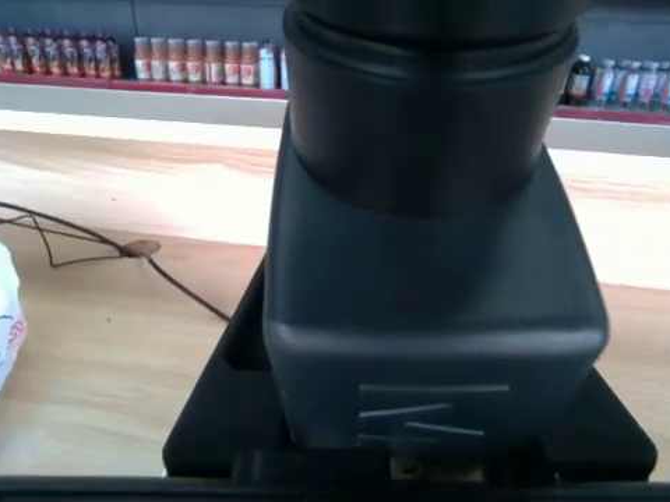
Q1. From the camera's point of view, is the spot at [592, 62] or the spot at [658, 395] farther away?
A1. The spot at [592, 62]

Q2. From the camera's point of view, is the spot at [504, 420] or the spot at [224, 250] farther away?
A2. The spot at [224, 250]

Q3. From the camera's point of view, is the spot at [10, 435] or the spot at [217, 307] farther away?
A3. The spot at [217, 307]

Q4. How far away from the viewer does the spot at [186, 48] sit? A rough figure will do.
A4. 183cm

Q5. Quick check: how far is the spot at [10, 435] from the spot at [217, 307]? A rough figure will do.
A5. 19cm

